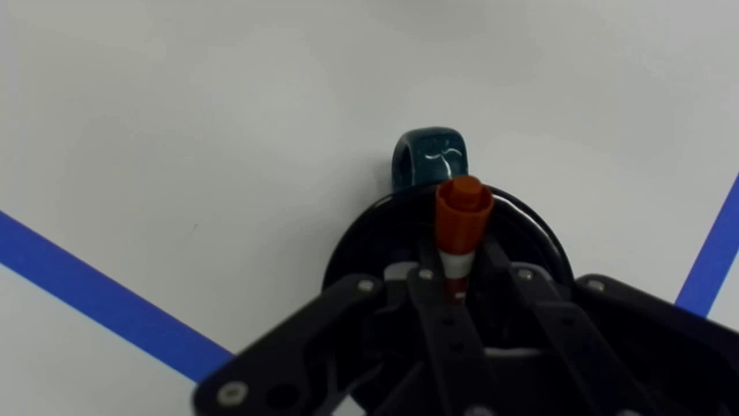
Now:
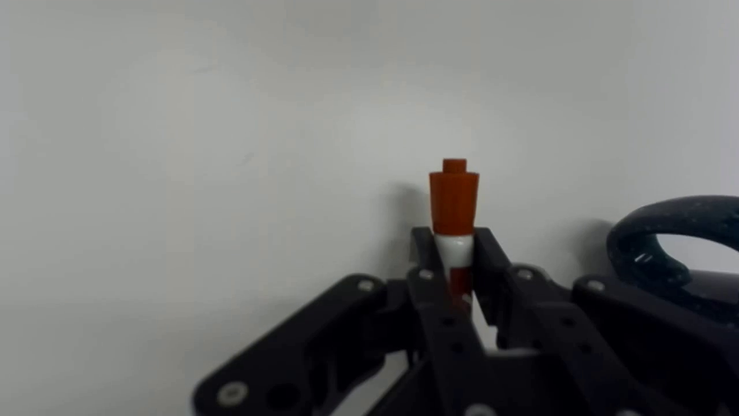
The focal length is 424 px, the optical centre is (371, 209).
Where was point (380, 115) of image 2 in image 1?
[265, 24]
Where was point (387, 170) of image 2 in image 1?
[254, 61]
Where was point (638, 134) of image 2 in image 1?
[464, 110]
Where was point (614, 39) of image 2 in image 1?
[471, 35]
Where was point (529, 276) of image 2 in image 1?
on the gripper
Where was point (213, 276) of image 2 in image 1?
[110, 80]
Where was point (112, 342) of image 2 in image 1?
[32, 93]
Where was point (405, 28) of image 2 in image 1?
out of view
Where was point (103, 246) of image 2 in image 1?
[53, 35]
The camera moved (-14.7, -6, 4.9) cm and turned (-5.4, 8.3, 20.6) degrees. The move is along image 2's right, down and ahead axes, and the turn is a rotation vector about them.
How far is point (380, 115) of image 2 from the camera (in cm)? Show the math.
In image 1: (265, 24)
Lens distortion: small
Without the rotation = (265, 24) rotated by (5.4, -8.3, -20.6) degrees = (118, 29)
Shift in x = 118 − 380 = -262 px
Pixels from centre = 118 − 371 = -253 px
Depth = (focal length × move right − pixels from centre × move ahead) ÷ shift = (424 × (-14.7) − (-253) × 4.9) ÷ (-262) = (-6232.8 − (-1239.7)) ÷ (-262) = -4993.1 ÷ (-262) = 19.1 cm
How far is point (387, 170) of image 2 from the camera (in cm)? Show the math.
In image 1: (254, 61)
Lens distortion: small
Without the rotation = (254, 61) rotated by (5.4, -8.3, -20.6) degrees = (123, 73)
Shift in x = 123 − 387 = -264 px
Pixels from centre = 123 − 371 = -248 px
Depth = (focal length × move right − pixels from centre × move ahead) ÷ shift = (424 × (-14.7) − (-248) × 4.9) ÷ (-264) = (-6232.8 − (-1215.2)) ÷ (-264) = -5017.6 ÷ (-264) = 19.0 cm
